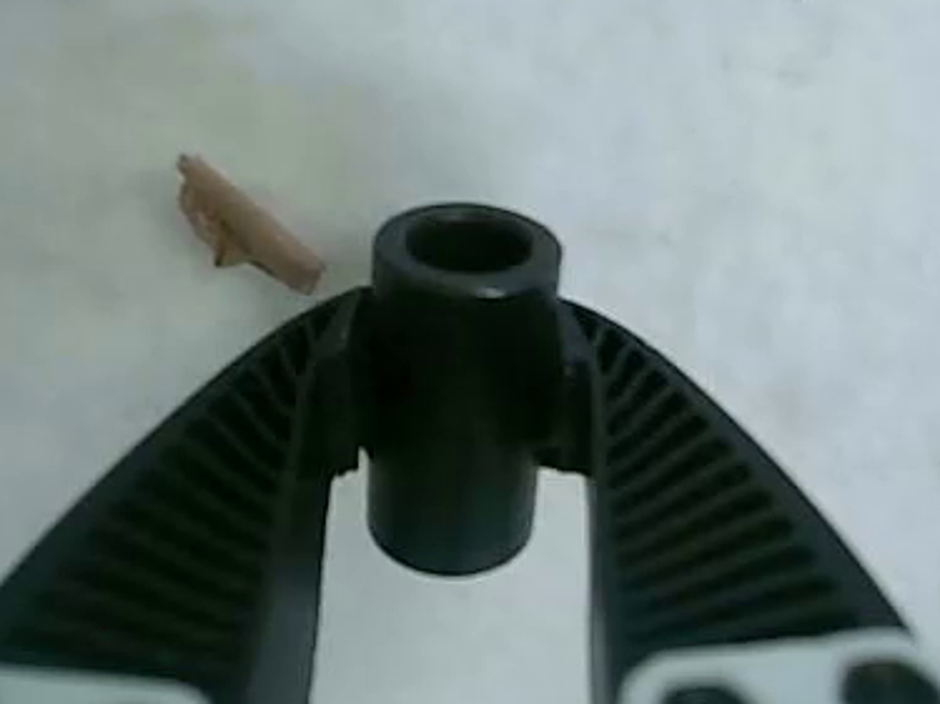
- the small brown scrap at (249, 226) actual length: 21 mm
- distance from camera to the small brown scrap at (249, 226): 139 mm
